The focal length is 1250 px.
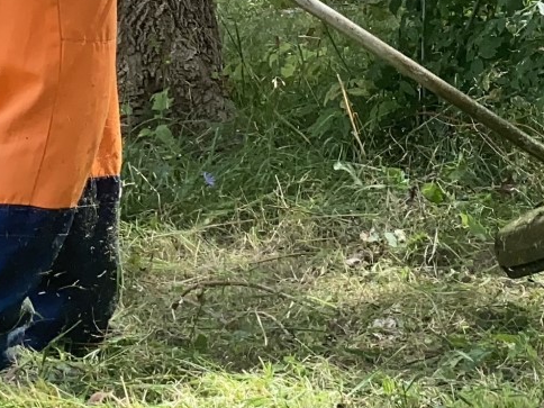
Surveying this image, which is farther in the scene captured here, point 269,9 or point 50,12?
point 269,9

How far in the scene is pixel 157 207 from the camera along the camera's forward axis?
13.5ft

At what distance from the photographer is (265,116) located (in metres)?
4.66

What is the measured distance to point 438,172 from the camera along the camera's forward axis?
4093 mm

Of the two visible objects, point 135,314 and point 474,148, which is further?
point 474,148

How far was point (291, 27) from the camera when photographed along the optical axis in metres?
6.17

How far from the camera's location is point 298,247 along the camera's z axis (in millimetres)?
3790

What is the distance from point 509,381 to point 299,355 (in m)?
0.53

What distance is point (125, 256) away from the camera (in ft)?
12.3

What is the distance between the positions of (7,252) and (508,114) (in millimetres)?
2099

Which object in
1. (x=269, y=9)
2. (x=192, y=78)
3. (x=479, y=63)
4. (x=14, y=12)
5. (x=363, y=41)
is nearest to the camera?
(x=14, y=12)

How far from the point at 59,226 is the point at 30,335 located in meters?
0.40

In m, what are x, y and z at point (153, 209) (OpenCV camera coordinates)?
(-0.39, 0.02, 4.10)

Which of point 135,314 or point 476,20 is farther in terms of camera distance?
point 476,20

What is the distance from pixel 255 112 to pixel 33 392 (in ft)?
6.83

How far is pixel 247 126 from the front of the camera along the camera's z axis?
464 cm

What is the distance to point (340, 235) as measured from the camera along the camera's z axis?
12.5 ft

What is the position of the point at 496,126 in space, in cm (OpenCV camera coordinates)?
(60, -21, 334)

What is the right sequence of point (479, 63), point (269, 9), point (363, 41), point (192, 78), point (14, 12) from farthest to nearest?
point (269, 9), point (192, 78), point (479, 63), point (363, 41), point (14, 12)

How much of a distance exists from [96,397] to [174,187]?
1.42 metres

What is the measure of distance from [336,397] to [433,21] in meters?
1.87

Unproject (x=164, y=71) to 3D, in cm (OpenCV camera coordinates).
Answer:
(-41, -51, 475)

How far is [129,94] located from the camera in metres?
4.76
